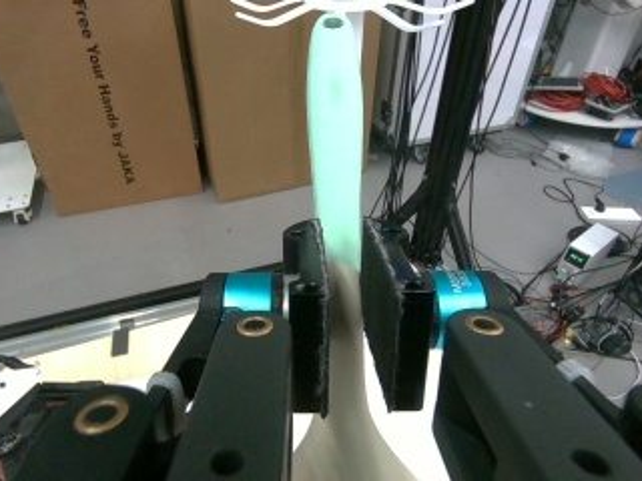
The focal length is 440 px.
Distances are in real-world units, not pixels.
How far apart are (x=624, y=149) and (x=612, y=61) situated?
20.32 inches

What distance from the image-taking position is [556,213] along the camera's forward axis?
1872 millimetres

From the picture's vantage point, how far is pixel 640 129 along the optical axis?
2.300m

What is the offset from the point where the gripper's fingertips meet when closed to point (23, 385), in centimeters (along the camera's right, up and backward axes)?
(-24.4, -11.2, -22.5)

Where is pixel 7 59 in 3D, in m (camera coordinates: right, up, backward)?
(-1.025, 0.594, -1.356)

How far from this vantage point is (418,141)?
7.237 feet

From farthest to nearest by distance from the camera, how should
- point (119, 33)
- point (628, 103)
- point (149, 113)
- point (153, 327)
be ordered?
point (628, 103) → point (149, 113) → point (119, 33) → point (153, 327)

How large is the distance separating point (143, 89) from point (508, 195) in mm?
1580

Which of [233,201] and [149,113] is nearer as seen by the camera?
[149,113]

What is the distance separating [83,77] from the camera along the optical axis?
1.474m

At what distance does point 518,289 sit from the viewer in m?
1.528

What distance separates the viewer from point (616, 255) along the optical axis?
1.602m

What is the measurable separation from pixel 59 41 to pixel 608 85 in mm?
2463

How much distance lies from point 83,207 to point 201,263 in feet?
2.038

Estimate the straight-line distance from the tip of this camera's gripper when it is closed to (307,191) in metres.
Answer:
1.857

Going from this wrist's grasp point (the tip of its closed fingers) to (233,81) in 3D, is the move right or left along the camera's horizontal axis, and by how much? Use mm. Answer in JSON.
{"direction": "left", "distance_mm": 325}

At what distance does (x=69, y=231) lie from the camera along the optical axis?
1.693m

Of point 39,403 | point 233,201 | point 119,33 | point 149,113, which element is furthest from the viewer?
point 233,201

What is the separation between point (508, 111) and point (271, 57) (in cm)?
135.9

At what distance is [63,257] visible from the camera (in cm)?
157.8

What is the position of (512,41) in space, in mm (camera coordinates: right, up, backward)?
(873, 913, -2032)

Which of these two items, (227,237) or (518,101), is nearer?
(227,237)

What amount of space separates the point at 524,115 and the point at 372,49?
1113mm

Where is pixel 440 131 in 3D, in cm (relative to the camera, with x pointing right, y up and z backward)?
(33.3, 30.7, -124.2)

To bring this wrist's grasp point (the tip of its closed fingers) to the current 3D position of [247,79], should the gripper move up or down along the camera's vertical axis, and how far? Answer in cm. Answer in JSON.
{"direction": "up", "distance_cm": 60.6}

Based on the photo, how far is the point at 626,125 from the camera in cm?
222.9
